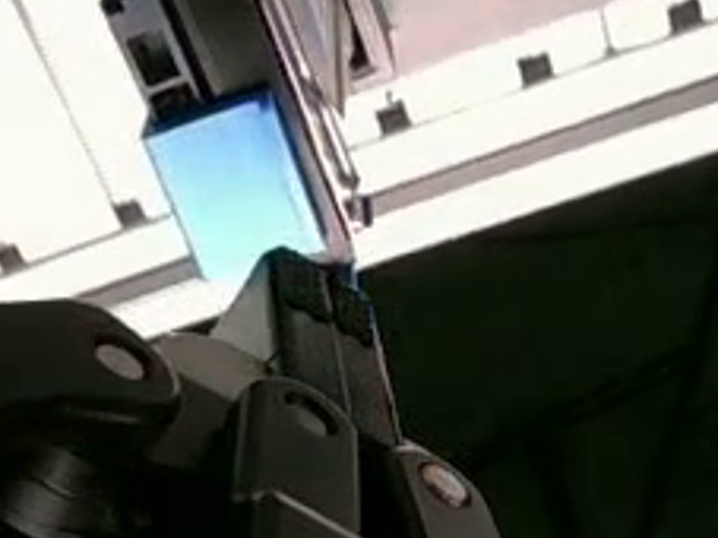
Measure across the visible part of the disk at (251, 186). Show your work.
True size ~ 2.0 cm
Edge pixels: (175, 217), (298, 168)
Size in pixels = sqrt((298 - 175)**2 + (217 - 168)**2) = 132 px
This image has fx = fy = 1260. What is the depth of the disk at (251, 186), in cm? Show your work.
Depth = focal length * true size / size in pixels = 1260 * 2.0 / 132 = 19.1 cm
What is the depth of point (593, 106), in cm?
33.9
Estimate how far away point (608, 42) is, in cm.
33.0
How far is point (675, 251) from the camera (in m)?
1.244
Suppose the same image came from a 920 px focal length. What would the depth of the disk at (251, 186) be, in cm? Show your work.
Depth = focal length * true size / size in pixels = 920 * 2.0 / 132 = 13.9 cm
